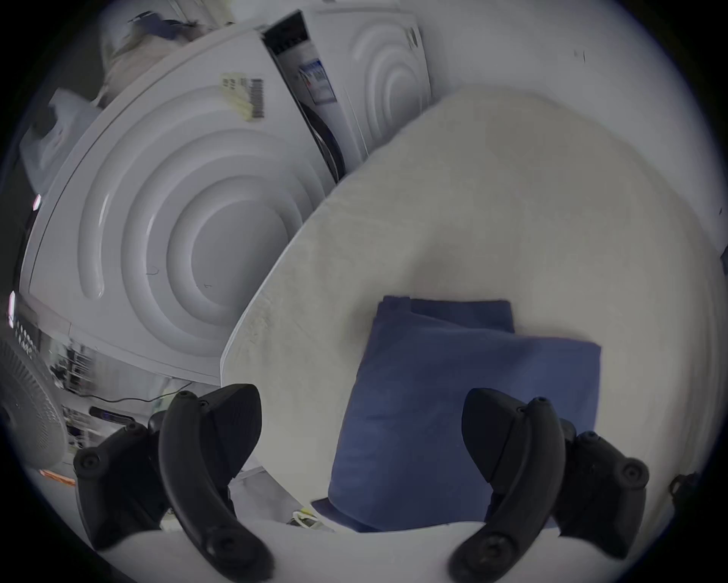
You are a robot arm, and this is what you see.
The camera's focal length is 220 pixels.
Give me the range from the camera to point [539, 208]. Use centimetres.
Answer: About 21.0cm
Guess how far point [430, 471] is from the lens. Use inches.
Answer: About 5.3in
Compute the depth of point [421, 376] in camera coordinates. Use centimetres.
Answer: About 17.2cm
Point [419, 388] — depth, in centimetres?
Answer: About 16.7cm
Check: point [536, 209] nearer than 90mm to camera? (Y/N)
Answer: N
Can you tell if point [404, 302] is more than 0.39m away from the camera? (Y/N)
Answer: N
